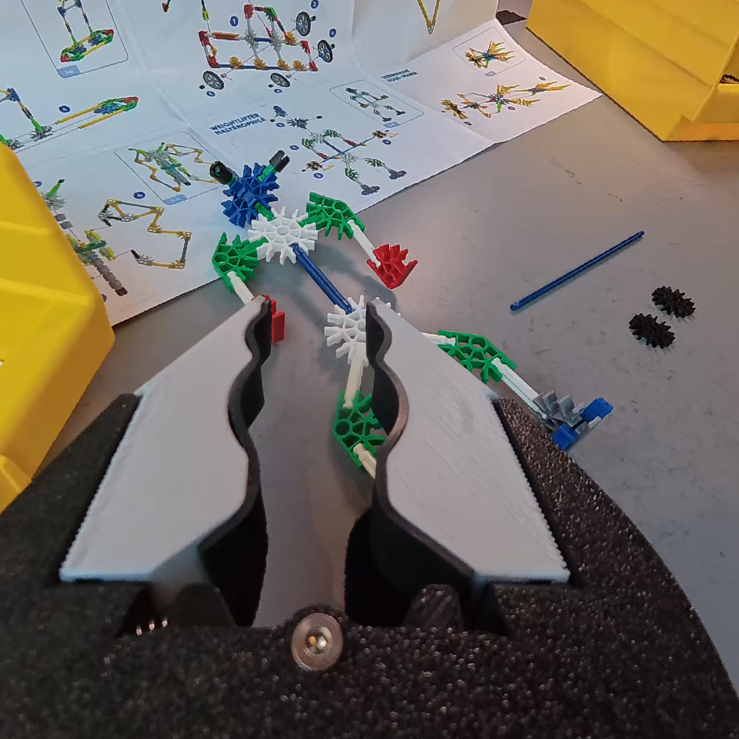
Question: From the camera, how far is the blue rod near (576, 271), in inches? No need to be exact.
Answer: 11 inches

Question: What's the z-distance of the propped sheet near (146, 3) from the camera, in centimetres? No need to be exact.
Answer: 30 centimetres

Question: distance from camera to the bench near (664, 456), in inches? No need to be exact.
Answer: 9 inches

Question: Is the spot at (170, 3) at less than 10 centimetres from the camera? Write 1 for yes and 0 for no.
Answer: 0

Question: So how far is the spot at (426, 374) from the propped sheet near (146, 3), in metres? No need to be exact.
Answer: 0.37 metres

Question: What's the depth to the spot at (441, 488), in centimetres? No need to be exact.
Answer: 8 centimetres

